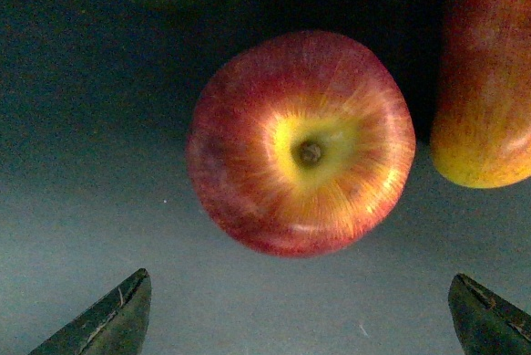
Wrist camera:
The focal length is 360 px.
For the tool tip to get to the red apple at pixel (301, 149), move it 0.2 cm to the right, 2.7 cm up and 3.2 cm forward.
